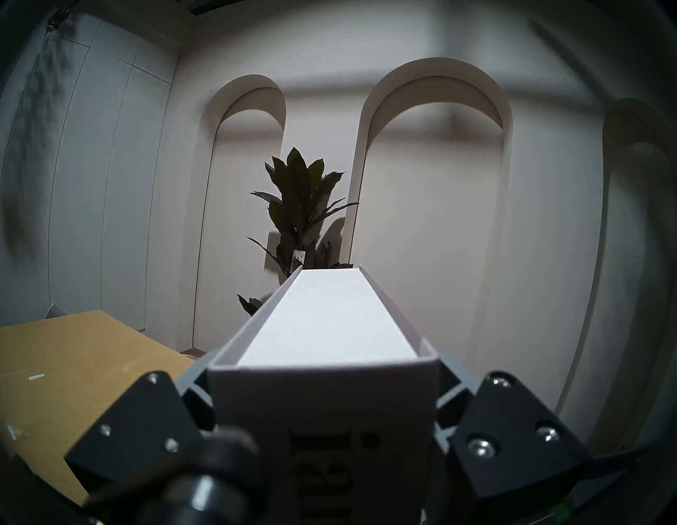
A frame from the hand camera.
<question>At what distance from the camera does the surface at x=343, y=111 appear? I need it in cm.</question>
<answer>143 centimeters.</answer>
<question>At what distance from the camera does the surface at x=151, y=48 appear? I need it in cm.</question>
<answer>159 centimeters.</answer>
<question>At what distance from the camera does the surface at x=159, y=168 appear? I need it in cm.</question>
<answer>195 centimeters.</answer>
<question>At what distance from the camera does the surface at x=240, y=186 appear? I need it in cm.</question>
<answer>190 centimeters.</answer>
